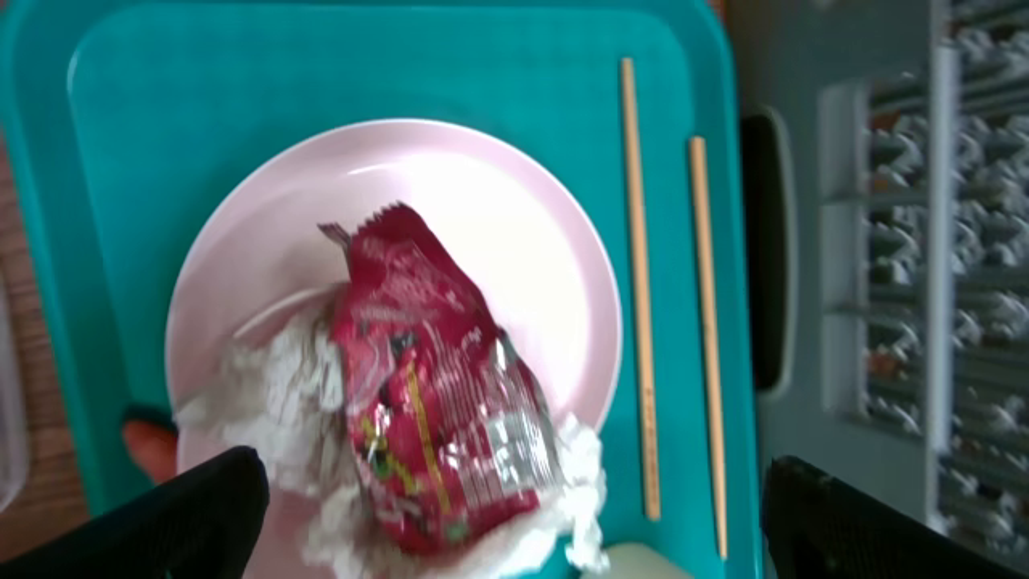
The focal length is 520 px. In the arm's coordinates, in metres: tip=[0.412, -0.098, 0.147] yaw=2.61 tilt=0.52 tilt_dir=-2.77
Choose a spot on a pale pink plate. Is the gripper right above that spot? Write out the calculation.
Pale pink plate: pixel (508, 222)
Going straight down, the gripper lands at: (435, 384)
Error right in the image ~ 0.045 m
Error up in the image ~ 0.057 m
Image right, in the arm's axes = (cos(yaw), sin(yaw)) = (cos(2.61), sin(2.61)) = (-0.862, 0.507)
Image up, in the arm's axes = (-sin(yaw), cos(yaw)) = (-0.507, -0.862)
Move = error right * image right + error up * image up = 0.045 * (-0.862, 0.507) + 0.057 * (-0.507, -0.862) = (-0.068, -0.026) m
New position = tip + move = (0.412, -0.098) + (-0.068, -0.026) = (0.344, -0.124) m
Distance to move = sqrt((-0.068)**2 + (-0.026)**2) = 0.073 m
Lined up (within 0.02 m)? 0.073 >= 0.02, so no
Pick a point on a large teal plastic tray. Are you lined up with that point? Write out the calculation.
Large teal plastic tray: pixel (163, 90)
Going straight down, the gripper lands at: (435, 384)
Error right in the image ~ -0.092 m
Error up in the image ~ 0.104 m
Image right, in the arm's axes = (cos(yaw), sin(yaw)) = (cos(2.61), sin(2.61)) = (-0.862, 0.507)
Image up, in the arm's axes = (-sin(yaw), cos(yaw)) = (-0.507, -0.862)
Move = error right * image right + error up * image up = -0.092 * (-0.862, 0.507) + 0.104 * (-0.507, -0.862) = (0.027, -0.136) m
New position = tip + move = (0.412, -0.098) + (0.027, -0.136) = (0.439, -0.234) m
Distance to move = sqrt(0.027**2 + (-0.136)**2) = 0.139 m
Lined up (within 0.02 m)? 0.139 >= 0.02, so no
